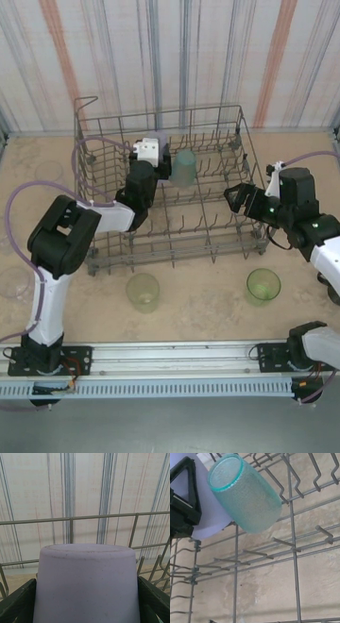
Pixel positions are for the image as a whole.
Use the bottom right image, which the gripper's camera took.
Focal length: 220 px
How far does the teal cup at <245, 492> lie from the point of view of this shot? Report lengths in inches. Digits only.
10.7
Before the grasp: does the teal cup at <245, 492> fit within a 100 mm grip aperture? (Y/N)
Y
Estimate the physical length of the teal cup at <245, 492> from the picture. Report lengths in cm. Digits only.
11.3
